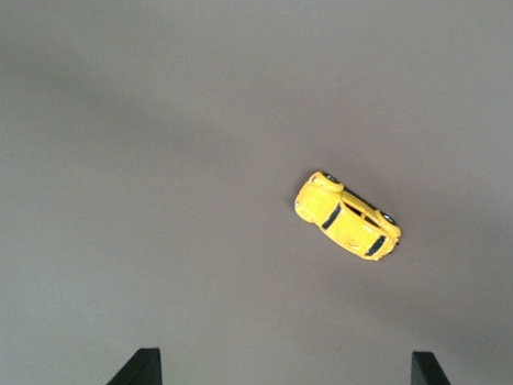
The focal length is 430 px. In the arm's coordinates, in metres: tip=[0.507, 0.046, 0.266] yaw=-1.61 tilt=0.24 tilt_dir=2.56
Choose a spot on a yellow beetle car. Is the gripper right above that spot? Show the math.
Yellow beetle car: pixel (326, 204)
Going straight down, the gripper lands at: (336, 185)
Error right in the image ≈ -0.008 m
Error up in the image ≈ -0.014 m
Image right, in the arm's axes = (cos(yaw), sin(yaw)) = (cos(-1.61), sin(-1.61)) = (-0.039, -0.999)
Image up, in the arm's axes = (-sin(yaw), cos(yaw)) = (0.999, -0.039)
Move = error right × image right + error up × image up = -0.008 × (-0.039, -0.999) + (-0.014) × (0.999, -0.039) = (-0.014, 0.009) m
Target = tip + move = (0.507, 0.046) + (-0.014, 0.009) = (0.493, 0.055) m
Distance to move = √((-0.014)² + 0.009²) = 0.017 m
Lined up (within 0.02 m)? 0.017 < 0.02, so yes
